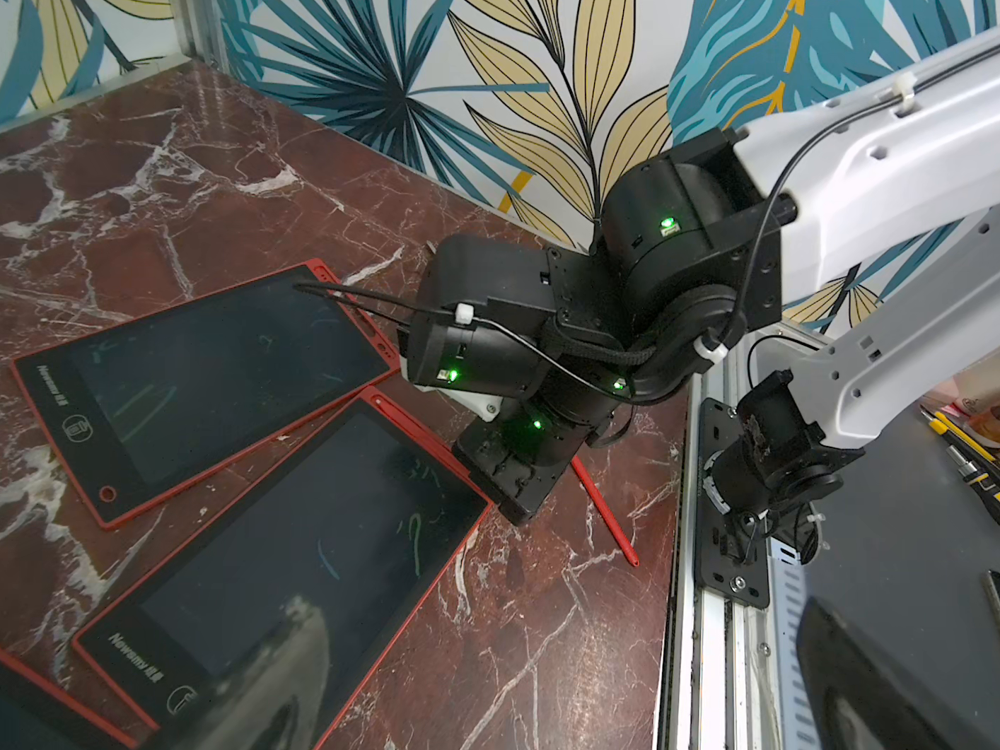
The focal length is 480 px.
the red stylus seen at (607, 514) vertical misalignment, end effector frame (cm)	23 down
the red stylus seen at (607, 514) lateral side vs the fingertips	right
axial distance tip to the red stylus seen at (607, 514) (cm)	25
